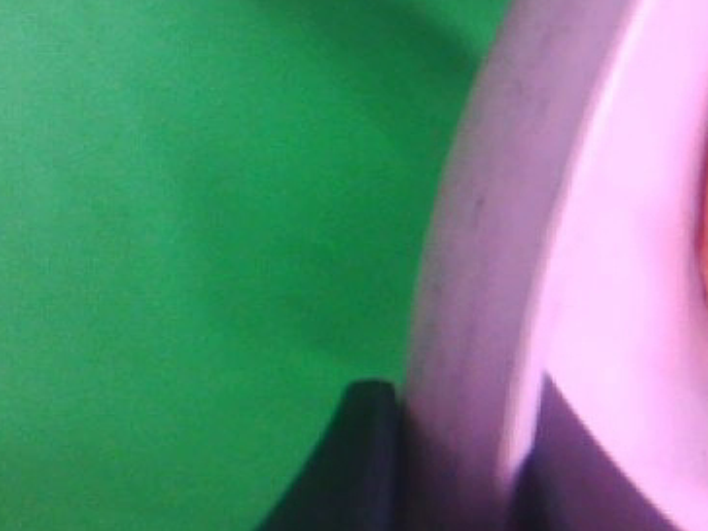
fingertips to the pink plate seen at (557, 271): 1.7 inches
